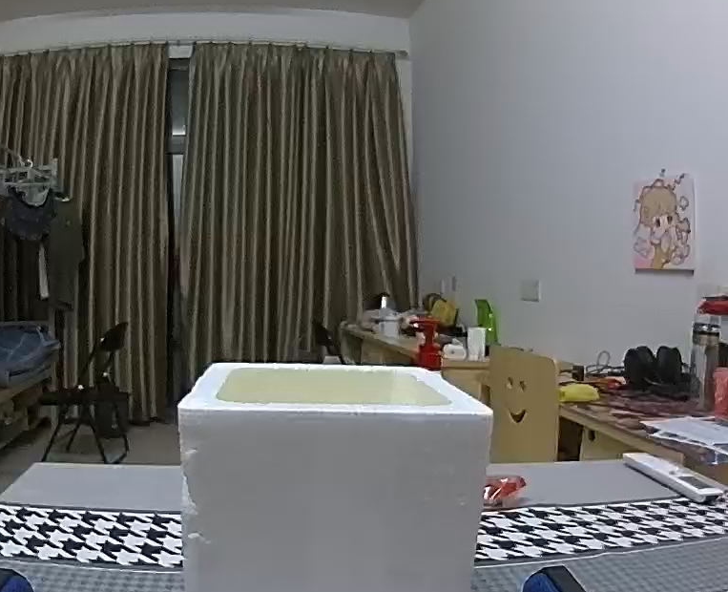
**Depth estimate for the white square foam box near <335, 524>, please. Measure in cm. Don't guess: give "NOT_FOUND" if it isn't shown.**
30

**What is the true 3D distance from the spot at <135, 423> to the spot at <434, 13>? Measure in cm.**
354

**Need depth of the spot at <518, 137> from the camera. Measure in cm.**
272

